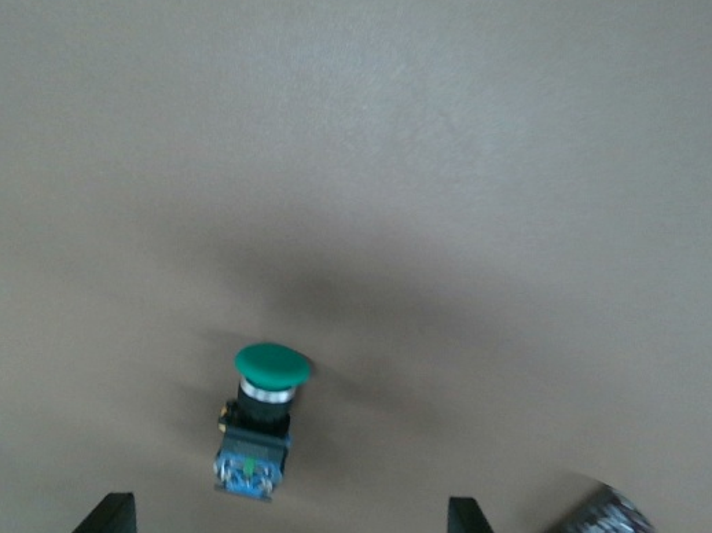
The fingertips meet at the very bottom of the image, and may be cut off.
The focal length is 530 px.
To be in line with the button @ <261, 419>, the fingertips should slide 2.4 cm to the left.
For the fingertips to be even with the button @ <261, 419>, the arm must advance 10.8 cm.
